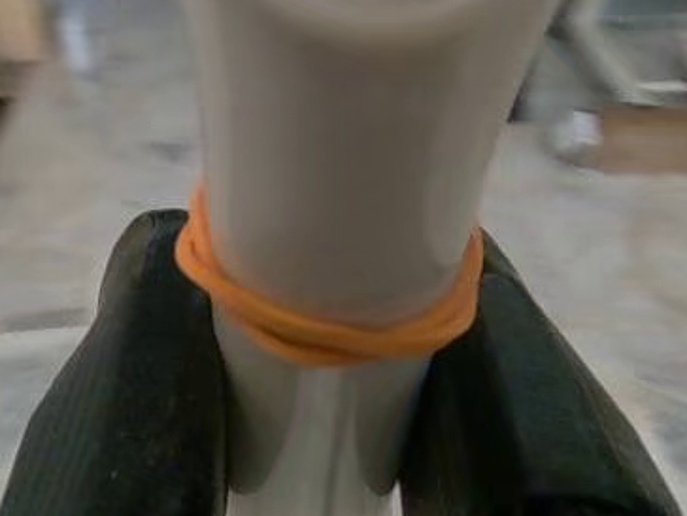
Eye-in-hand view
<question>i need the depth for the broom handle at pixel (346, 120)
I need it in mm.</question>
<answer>79 millimetres</answer>
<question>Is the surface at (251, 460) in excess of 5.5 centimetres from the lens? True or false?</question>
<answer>true</answer>
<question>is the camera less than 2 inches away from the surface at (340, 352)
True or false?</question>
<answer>false</answer>
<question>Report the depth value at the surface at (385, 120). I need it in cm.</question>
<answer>7.9 centimetres</answer>
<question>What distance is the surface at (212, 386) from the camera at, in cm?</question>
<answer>6.6 centimetres</answer>
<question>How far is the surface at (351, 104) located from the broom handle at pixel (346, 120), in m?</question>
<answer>0.002 metres</answer>
